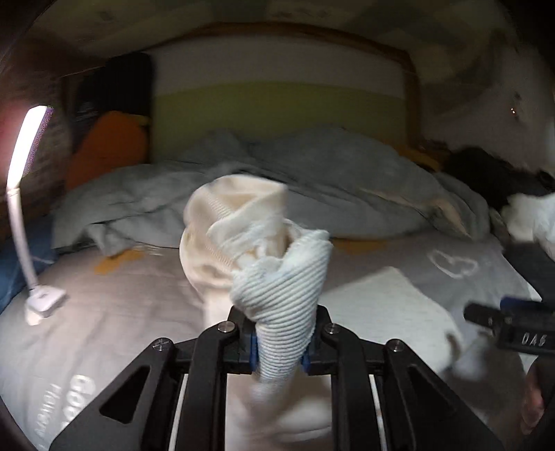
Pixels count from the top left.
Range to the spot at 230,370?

approx. 69 mm

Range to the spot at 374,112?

approx. 996 mm

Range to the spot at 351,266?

approx. 397 mm

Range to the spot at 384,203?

approx. 527 mm

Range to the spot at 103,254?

approx. 443 mm

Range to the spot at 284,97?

approx. 902 mm

